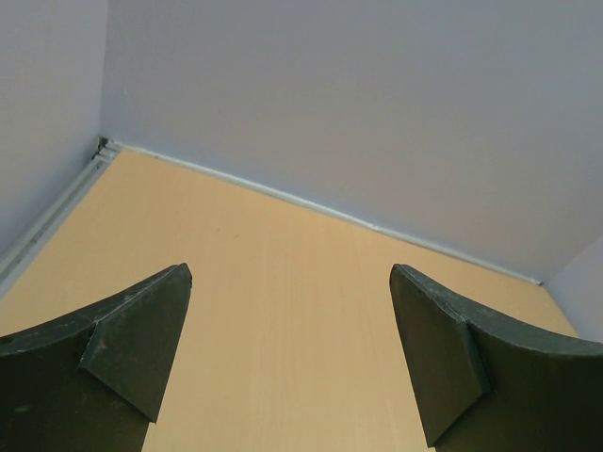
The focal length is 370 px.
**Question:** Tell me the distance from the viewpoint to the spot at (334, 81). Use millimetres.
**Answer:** It's 671 mm away.

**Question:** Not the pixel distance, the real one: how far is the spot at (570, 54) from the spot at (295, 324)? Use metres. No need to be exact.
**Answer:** My estimate is 0.66 m.

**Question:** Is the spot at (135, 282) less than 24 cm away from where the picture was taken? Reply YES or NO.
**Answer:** NO.

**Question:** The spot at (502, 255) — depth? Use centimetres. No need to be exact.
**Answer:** The depth is 95 cm.

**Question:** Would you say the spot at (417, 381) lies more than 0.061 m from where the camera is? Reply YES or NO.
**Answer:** YES.

